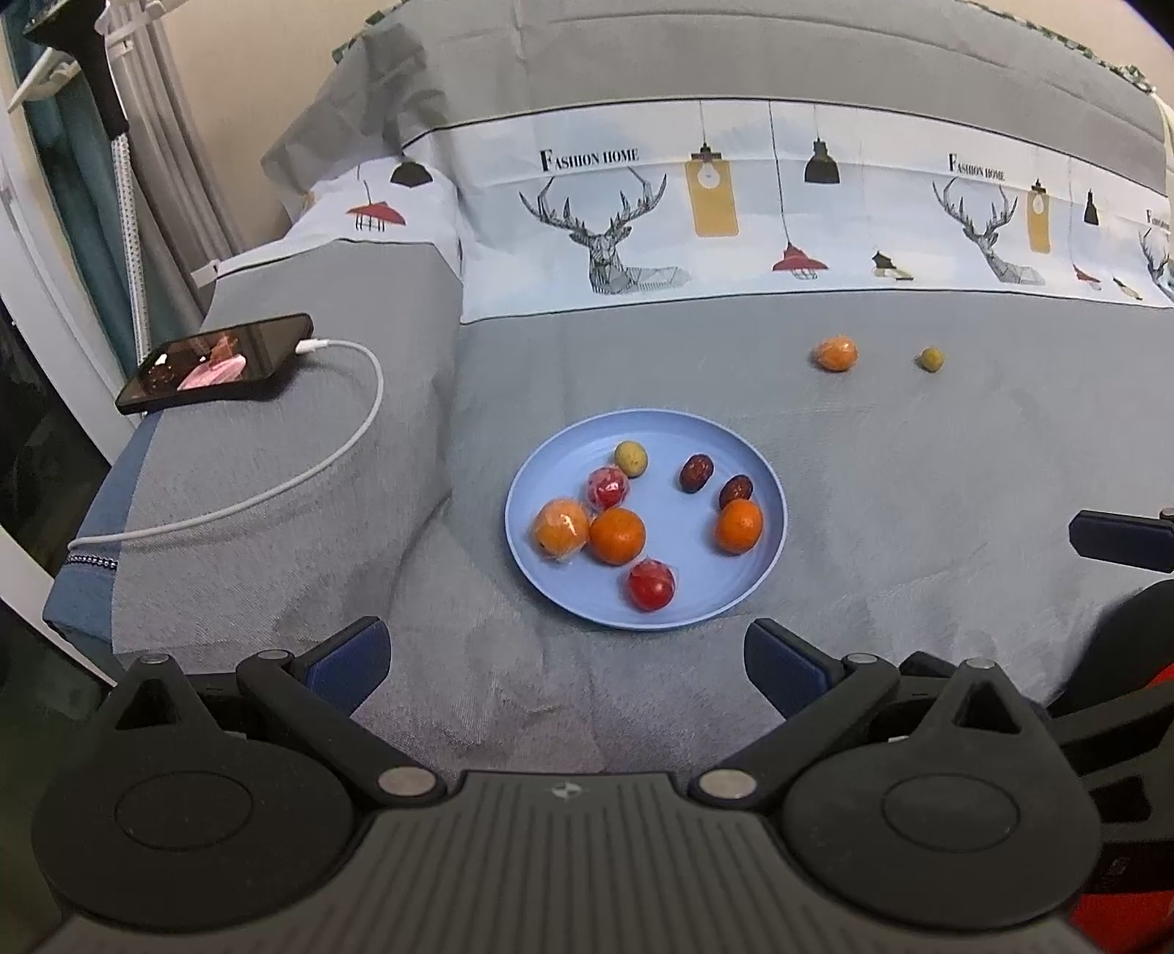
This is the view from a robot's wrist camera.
Compared with the phone at <234, 362>, is the small yellow-green fruit at <629, 455> on the right or the left in the picture? right
Is the blue plate at <715, 581> less broad than 10 in? yes
Along the horizontal axis of the image, is the blue plate at <715, 581> left or right of the phone at <234, 362>? right
In image coordinates, must the blue plate at <715, 581> move up or down to reach the phone at <234, 362>? up
